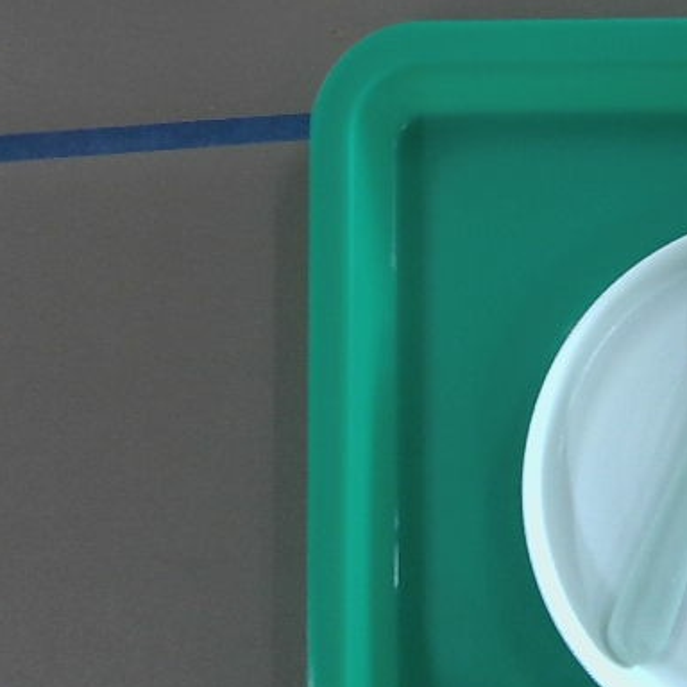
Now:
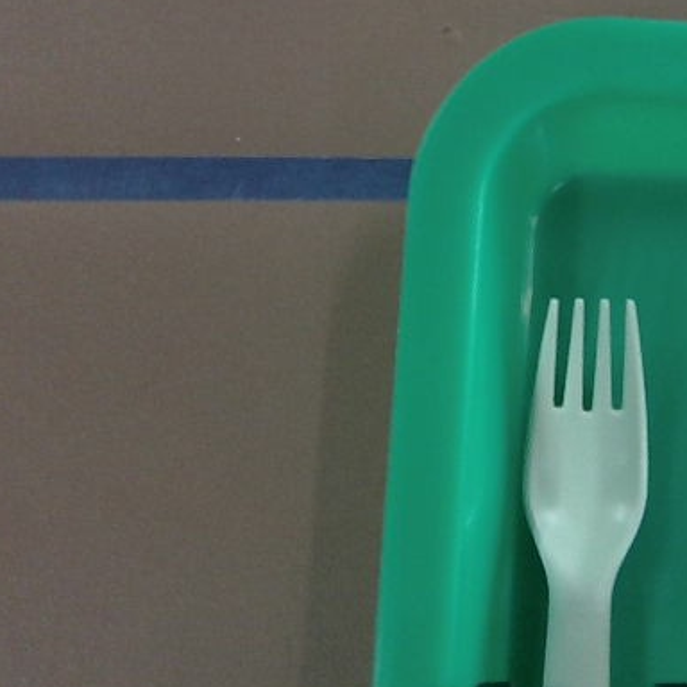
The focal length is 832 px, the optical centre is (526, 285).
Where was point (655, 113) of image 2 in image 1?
[451, 76]
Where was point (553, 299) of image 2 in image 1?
[410, 194]
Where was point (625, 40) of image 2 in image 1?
[426, 35]
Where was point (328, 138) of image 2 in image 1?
[265, 104]
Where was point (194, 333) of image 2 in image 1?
[193, 230]
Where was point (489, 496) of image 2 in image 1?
[372, 305]
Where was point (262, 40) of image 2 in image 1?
[219, 45]
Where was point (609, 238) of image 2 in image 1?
[442, 154]
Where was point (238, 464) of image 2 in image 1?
[227, 307]
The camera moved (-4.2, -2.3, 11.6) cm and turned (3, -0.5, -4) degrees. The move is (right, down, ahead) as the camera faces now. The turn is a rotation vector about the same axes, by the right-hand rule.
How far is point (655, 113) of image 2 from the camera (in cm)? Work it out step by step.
Same point in image 1: (451, 76)
Lens distortion: small
Without the rotation = (451, 76) rotated by (-3, 0.5, 4) degrees = (472, 117)
Disparity in x = 472 − 655 = -183 px
Pixels from centre = 472 − 526 = -54 px
Depth = (focal length × move right − pixels from centre × move ahead) ÷ disparity = (832 × (-4.2) − (-54) × 11.6) ÷ (-183) = (-3494.4 − (-626.4)) ÷ (-183) = -2868 ÷ (-183) = 15.7 cm
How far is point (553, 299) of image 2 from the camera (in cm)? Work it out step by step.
Same point in image 1: (410, 194)
Lens distortion: small
Without the rotation = (410, 194) rotated by (-3, 0.5, 4) degrees = (423, 230)
Disparity in x = 423 − 553 = -130 px
Pixels from centre = 423 − 526 = -103 px
Depth = (focal length × move right − pixels from centre × move ahead) ÷ disparity = (832 × (-4.2) − (-103) × 11.6) ÷ (-130) = (-3494.4 − (-1194.8)) ÷ (-130) = -2299.6 ÷ (-130) = 17.7 cm
